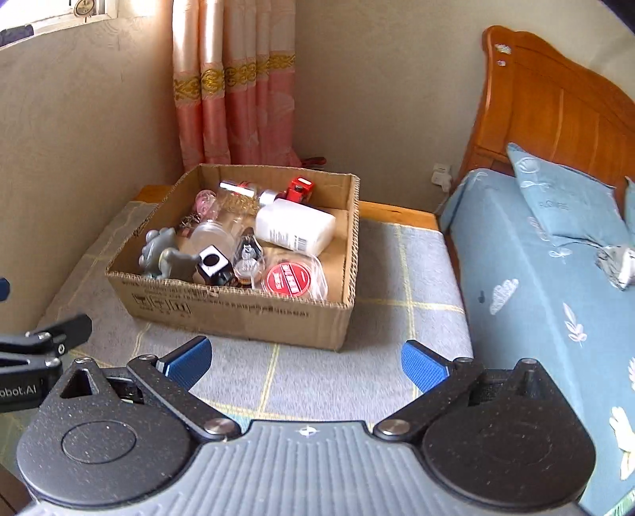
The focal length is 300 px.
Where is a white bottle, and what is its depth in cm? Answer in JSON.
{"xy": [294, 226], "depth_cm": 34.5}
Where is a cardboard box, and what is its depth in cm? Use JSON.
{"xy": [221, 310], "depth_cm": 26.5}
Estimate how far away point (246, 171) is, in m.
0.42
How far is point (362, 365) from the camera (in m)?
0.29
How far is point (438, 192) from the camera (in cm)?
127.7
